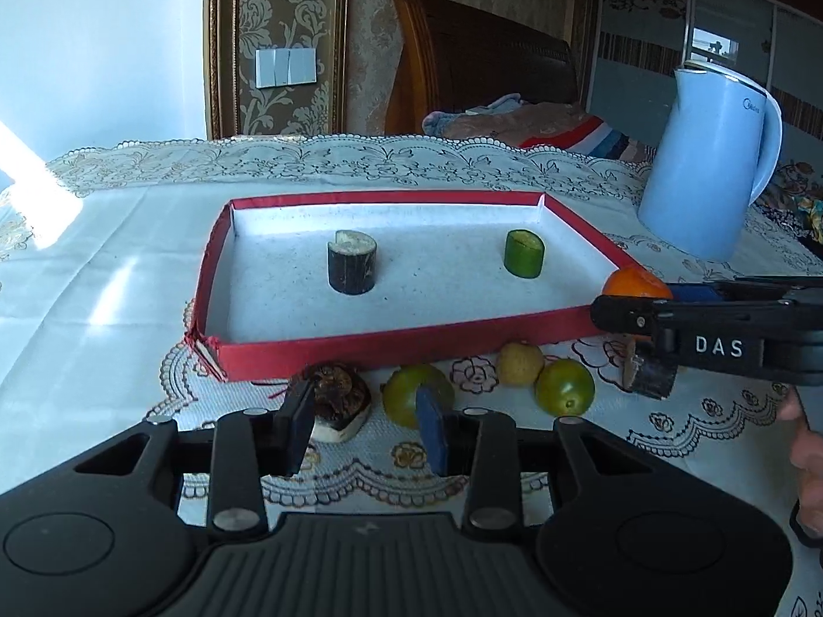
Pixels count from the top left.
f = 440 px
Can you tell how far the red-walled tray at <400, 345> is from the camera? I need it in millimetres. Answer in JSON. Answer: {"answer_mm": 228}
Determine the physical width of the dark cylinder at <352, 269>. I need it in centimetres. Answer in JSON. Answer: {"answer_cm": 3.2}
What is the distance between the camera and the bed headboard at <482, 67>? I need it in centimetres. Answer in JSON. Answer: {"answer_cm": 142.3}
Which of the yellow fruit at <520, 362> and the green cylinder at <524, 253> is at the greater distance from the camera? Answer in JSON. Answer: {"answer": "green cylinder"}
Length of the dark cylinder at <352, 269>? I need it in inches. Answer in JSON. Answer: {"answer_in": 1.8}
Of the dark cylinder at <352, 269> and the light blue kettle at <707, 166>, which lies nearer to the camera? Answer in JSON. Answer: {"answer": "dark cylinder"}
